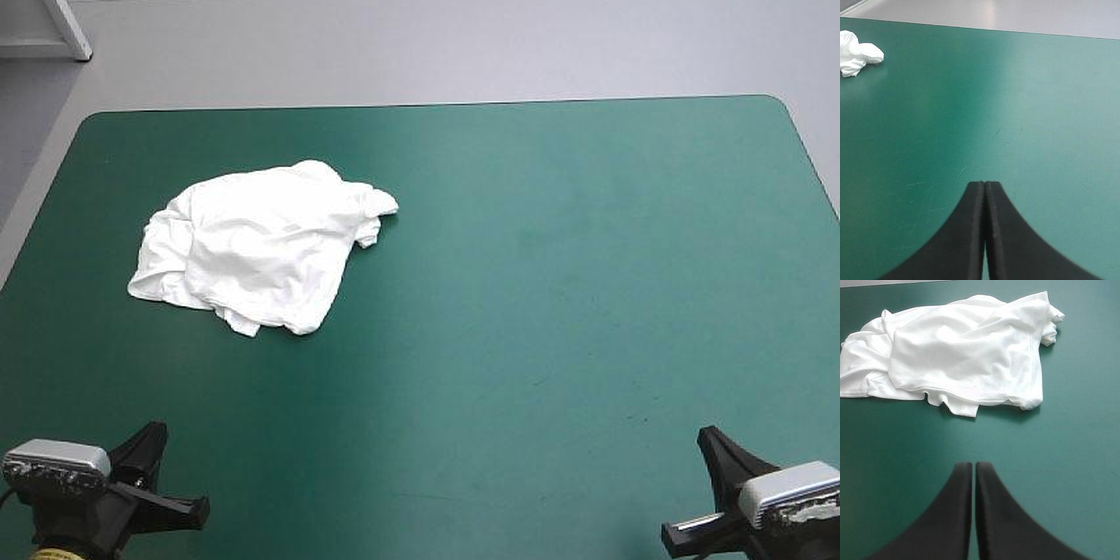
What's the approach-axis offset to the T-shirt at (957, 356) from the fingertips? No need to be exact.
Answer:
Approx. 29 cm.
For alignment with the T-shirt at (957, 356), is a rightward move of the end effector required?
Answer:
No
